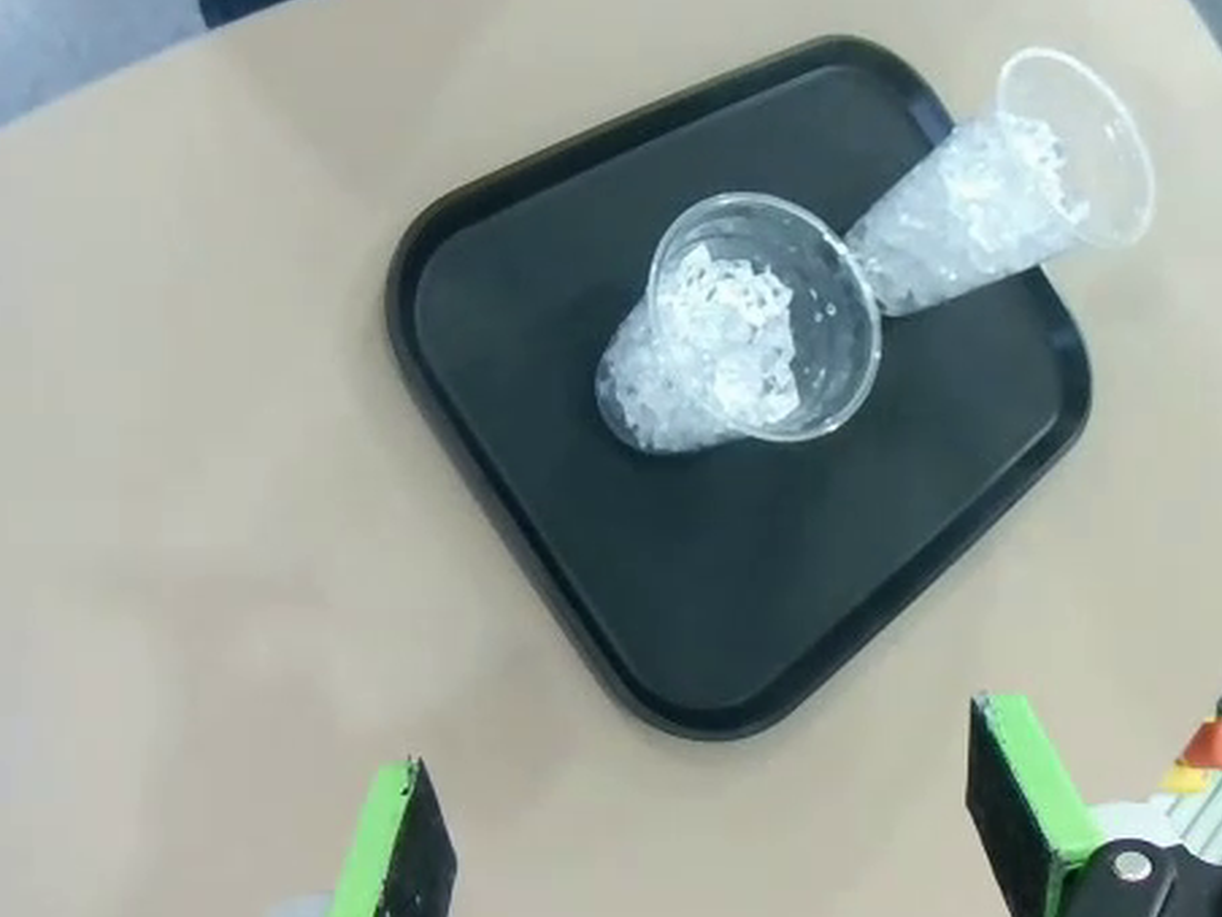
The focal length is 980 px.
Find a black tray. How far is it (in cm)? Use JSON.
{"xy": [725, 574], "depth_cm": 43.4}
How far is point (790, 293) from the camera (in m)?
0.38
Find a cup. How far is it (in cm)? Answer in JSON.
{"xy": [750, 339], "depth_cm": 37.6}
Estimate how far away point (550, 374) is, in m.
0.42
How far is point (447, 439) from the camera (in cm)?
38.9
